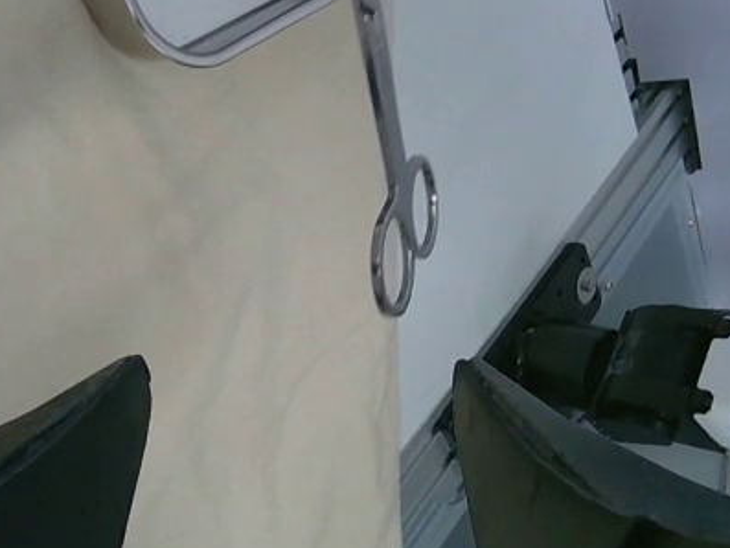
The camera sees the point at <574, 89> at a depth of 55.7 cm.
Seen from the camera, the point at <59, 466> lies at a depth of 9.7 cm.
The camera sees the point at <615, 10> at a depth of 65.5 cm.
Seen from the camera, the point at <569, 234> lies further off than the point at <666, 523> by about 50.6 cm.
